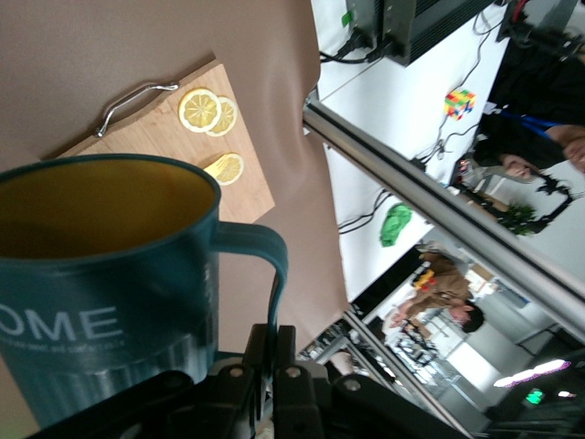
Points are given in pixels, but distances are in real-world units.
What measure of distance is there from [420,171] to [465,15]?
0.280m

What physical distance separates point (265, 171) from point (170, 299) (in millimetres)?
545

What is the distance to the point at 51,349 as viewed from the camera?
0.328 feet

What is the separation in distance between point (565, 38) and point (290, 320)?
1.121 meters

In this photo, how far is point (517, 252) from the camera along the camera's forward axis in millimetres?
419

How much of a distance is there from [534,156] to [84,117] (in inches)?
71.64

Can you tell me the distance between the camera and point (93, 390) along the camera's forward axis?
0.111m

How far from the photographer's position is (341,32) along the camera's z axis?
1.889 feet

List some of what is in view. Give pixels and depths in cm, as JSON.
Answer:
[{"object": "teal cup", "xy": [105, 274], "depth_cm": 9.3}]

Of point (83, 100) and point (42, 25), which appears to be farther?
point (83, 100)

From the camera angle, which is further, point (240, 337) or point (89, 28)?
point (240, 337)

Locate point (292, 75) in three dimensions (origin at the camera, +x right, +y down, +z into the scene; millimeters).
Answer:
(-4, -226, 540)

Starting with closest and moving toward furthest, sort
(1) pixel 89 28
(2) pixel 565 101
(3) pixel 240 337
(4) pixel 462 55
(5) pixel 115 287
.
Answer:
(5) pixel 115 287 → (1) pixel 89 28 → (4) pixel 462 55 → (3) pixel 240 337 → (2) pixel 565 101

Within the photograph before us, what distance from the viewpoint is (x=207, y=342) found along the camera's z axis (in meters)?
0.137

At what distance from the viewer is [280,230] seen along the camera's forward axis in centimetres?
82.8

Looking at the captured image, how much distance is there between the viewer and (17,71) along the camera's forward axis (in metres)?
0.334

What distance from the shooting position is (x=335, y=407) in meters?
0.108

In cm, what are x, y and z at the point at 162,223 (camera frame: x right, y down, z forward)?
(-5.8, 0.0, 15.4)
